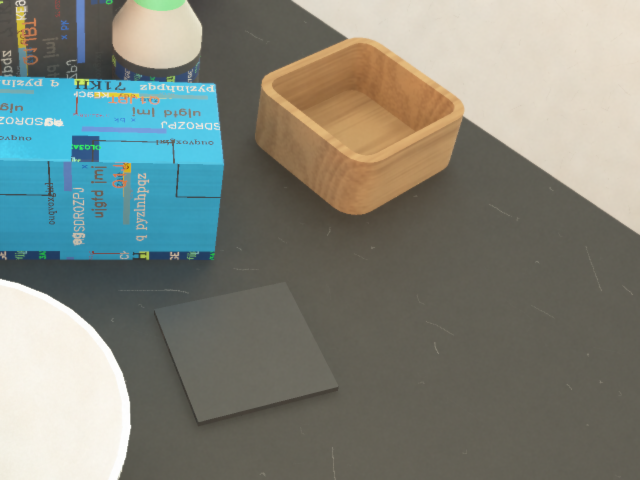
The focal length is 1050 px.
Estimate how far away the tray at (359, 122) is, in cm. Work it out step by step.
Physical span ≈ 11.0 cm
Opposite edges: (288, 65), (427, 178)
Span in the image = sqrt((427 - 288)^2 + (178 - 65)^2) = 179 px
Distance from the camera = focal length * physical span / span in the image = 1050 * 11.0 / 179 = 64.5 cm
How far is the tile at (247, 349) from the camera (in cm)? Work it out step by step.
Physical span ≈ 7.4 cm
Opposite edges: (175, 368), (311, 333)
Span in the image = sqrt((311 - 175)^2 + (368 - 333)^2) = 140 px
Distance from the camera = focal length * physical span / span in the image = 1050 * 7.4 / 140 = 55.5 cm
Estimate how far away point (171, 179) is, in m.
0.53
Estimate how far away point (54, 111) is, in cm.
54.1
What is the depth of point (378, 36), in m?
1.08
